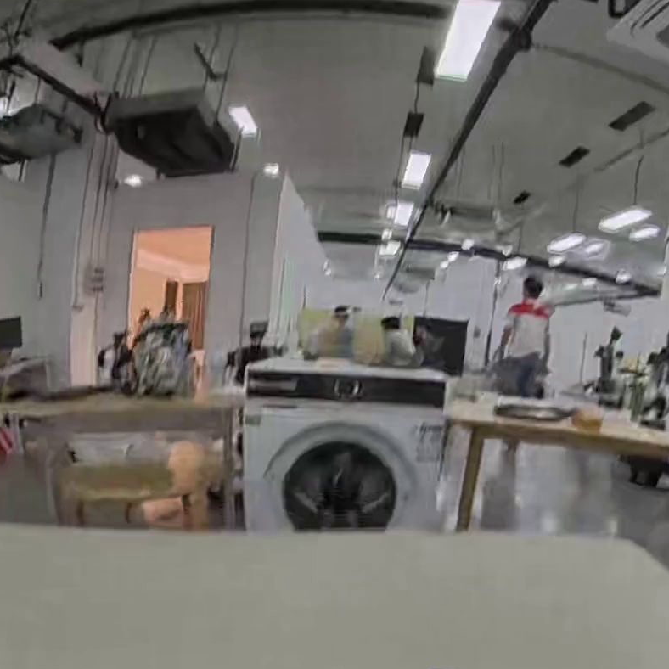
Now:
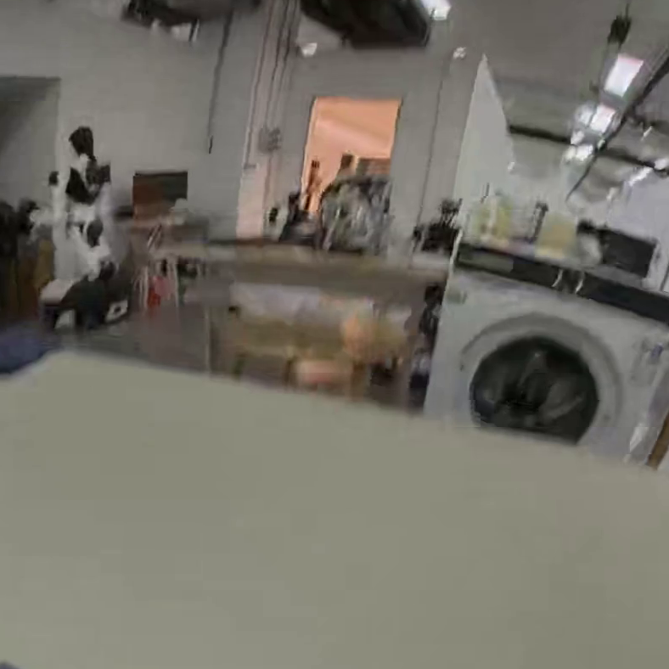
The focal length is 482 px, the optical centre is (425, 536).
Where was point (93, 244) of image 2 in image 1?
out of view
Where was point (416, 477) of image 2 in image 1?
[215, 584]
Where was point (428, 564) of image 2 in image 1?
[221, 646]
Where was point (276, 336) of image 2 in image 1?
[112, 479]
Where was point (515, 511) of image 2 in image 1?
[296, 595]
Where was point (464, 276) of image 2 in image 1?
[257, 401]
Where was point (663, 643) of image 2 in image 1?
[420, 668]
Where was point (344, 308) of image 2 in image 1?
[167, 443]
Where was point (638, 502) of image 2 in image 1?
[410, 564]
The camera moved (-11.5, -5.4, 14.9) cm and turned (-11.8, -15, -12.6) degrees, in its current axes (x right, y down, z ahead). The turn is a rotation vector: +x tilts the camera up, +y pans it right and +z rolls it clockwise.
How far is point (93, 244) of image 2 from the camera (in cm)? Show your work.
Match in image 1: out of view, so can't triangulate
Depth by eye: about 256.6 cm
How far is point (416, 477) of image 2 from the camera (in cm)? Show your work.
Match in image 1: (215, 584)
Lens distortion: too large to triangulate
Depth by eye: about 60.7 cm
